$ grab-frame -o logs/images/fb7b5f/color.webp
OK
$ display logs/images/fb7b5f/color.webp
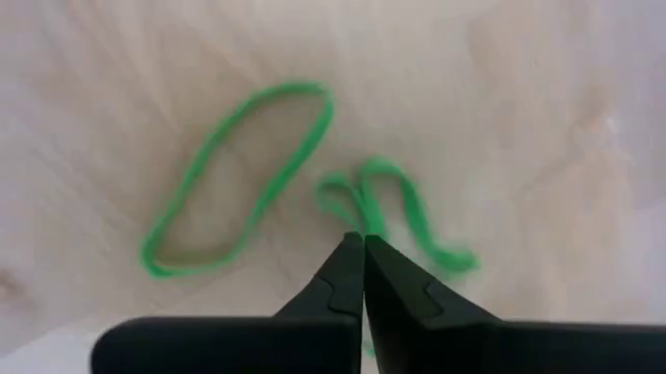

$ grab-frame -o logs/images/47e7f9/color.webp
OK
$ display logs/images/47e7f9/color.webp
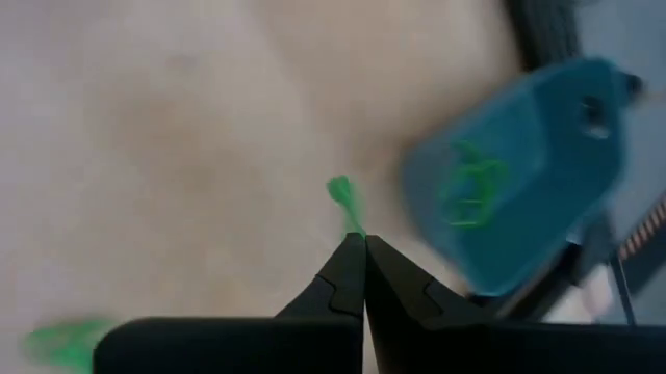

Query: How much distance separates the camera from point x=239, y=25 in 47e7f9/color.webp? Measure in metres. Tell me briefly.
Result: Looks like 0.173 m.
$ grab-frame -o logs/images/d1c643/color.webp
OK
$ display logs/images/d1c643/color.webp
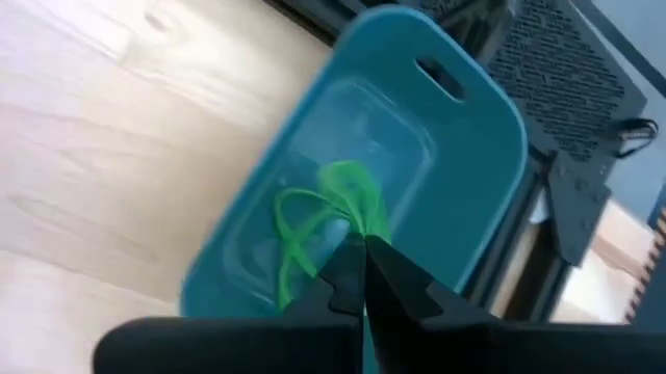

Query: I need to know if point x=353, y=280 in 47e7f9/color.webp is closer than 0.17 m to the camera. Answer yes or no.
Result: yes
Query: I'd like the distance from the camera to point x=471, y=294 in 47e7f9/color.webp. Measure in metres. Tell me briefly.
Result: 0.289 m, roughly.
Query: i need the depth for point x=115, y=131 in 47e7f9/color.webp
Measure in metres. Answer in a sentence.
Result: I'd estimate 0.161 m.
